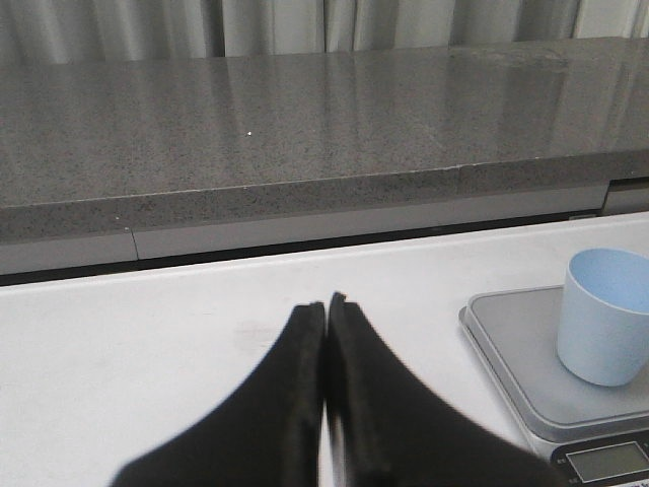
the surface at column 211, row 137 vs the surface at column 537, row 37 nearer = the surface at column 211, row 137
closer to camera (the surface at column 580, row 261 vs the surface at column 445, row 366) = the surface at column 580, row 261
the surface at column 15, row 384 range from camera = 424 millimetres
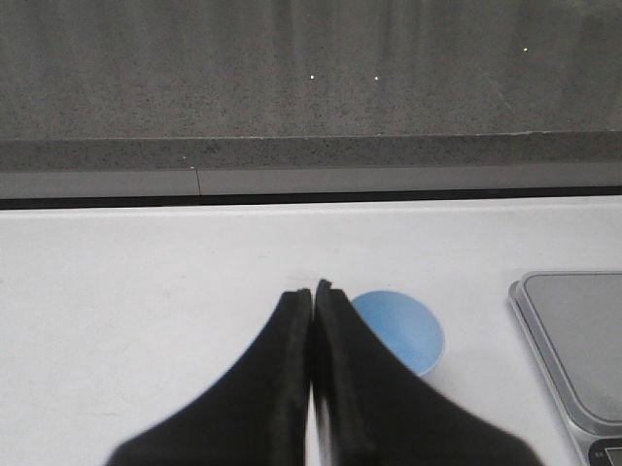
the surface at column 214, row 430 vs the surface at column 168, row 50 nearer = the surface at column 214, row 430
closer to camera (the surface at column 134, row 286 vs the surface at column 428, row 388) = the surface at column 428, row 388
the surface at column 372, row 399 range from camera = 71 millimetres
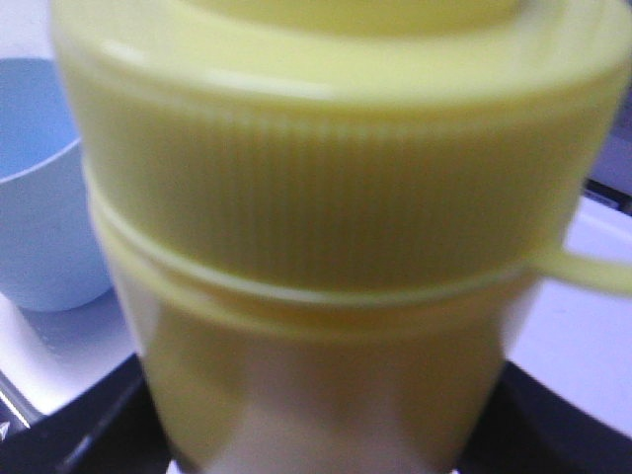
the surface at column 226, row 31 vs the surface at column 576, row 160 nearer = the surface at column 226, row 31
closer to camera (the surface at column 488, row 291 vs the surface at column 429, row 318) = the surface at column 429, row 318
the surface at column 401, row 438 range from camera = 69 millimetres
